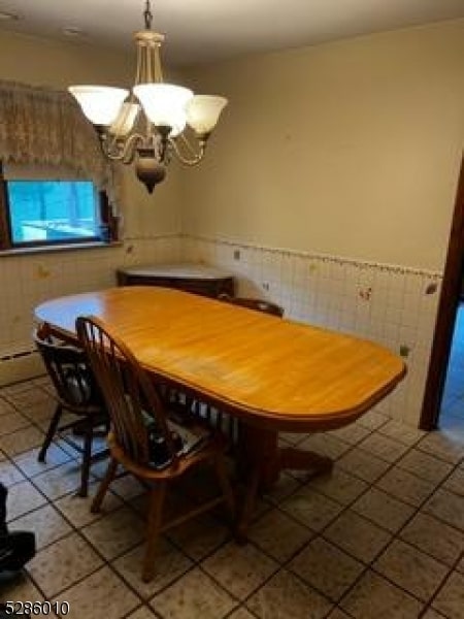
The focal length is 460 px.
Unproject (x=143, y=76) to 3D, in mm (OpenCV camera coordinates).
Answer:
(-478, -1260, 2498)

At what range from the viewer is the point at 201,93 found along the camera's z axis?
363 cm

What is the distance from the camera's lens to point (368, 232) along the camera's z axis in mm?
2863

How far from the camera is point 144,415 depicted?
1.88 metres

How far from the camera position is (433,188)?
2.55 metres

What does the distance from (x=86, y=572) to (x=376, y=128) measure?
2.67 meters

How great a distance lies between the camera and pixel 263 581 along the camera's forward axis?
1.71m

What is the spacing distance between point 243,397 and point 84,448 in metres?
1.21

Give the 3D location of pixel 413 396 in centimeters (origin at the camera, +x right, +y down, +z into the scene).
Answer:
(112, 54, 284)

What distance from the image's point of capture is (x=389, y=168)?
2701 millimetres

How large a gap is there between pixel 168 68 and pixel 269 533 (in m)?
3.38

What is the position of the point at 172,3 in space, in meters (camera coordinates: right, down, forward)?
(-0.29, -1.49, 2.24)

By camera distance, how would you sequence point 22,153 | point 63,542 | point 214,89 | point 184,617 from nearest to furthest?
point 184,617
point 63,542
point 22,153
point 214,89

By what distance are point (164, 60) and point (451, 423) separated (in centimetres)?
326

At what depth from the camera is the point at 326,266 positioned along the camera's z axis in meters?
3.10

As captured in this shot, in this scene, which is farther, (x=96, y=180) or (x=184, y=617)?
(x=96, y=180)

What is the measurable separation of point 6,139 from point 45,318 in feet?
4.38

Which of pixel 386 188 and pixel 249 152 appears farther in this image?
pixel 249 152

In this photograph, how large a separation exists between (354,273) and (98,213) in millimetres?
1991

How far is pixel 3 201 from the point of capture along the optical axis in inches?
119

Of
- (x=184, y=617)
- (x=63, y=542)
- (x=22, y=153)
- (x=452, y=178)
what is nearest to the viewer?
(x=184, y=617)

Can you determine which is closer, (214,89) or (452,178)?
(452,178)

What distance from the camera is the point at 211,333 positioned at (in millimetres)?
2080
